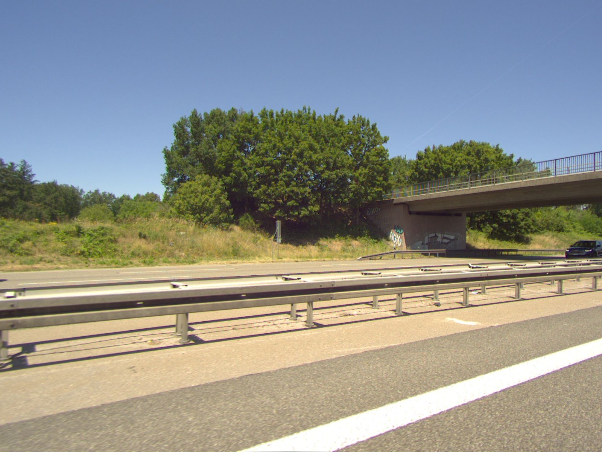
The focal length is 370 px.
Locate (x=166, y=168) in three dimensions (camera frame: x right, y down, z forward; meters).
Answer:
(-16.96, -6.88, 46.13)

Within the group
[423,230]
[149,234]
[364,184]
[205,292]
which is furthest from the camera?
[423,230]

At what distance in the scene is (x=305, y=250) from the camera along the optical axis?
109 ft

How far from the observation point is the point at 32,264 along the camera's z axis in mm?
13591

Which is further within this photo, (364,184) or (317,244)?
(364,184)

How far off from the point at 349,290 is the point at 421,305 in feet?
7.59

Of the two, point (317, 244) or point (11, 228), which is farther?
point (317, 244)

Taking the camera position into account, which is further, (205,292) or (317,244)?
(317,244)

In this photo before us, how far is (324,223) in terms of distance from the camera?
140 feet

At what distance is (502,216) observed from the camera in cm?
5422

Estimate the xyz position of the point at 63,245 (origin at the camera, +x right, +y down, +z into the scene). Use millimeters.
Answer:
(-14923, 1174, 22926)

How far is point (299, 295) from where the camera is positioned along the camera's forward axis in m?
5.46

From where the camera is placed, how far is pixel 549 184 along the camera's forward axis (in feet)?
99.0

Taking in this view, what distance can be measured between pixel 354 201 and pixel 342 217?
417cm

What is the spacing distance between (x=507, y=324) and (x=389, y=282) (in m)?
1.94

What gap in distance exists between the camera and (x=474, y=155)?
55.2 metres

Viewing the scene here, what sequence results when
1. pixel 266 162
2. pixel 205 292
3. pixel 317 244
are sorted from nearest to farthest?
1. pixel 205 292
2. pixel 266 162
3. pixel 317 244

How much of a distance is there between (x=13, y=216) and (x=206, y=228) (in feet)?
42.3

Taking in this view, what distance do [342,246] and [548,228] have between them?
4583 cm

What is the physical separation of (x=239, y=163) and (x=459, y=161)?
33618 millimetres

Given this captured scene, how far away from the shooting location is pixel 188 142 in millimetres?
43329

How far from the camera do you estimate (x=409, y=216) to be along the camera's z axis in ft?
147

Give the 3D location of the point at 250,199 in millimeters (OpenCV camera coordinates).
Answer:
(-6090, -3048, 44300)
